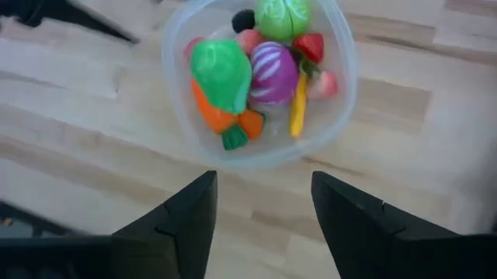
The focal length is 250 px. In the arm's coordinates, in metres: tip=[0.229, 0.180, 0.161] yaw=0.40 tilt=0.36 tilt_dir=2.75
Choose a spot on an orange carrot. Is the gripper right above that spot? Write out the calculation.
Orange carrot: pixel (226, 119)
Where the gripper would land: (297, 141)
Gap right in the image ≈ -0.066 m
Gap up in the image ≈ 0.024 m
Image right, in the arm's axes = (cos(yaw), sin(yaw)) = (cos(0.40), sin(0.40)) = (0.921, 0.389)
Image up, in the arm's axes = (-sin(yaw), cos(yaw)) = (-0.389, 0.921)
Move = gap right · image right + gap up · image up = -0.066 · (0.921, 0.389) + 0.024 · (-0.389, 0.921) = (-0.070, -0.004) m
Target = tip + move = (0.229, 0.180) + (-0.070, -0.004) = (0.159, 0.176) m
Length of the move = √((-0.070)² + (-0.004)²) = 0.070 m
Lined up (within 0.02 m)? 0.070 ≥ 0.02, so no
